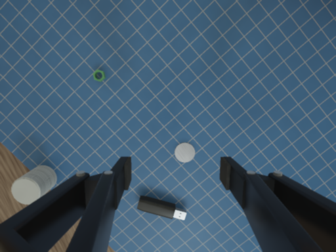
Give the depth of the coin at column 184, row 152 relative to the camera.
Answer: 22.9cm
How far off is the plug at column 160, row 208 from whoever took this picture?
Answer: 23.0cm
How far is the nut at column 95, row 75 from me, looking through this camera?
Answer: 21.6cm
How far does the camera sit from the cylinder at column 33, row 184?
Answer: 20.6cm
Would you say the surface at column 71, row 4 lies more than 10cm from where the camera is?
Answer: yes
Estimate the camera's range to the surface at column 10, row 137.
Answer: 23.2cm
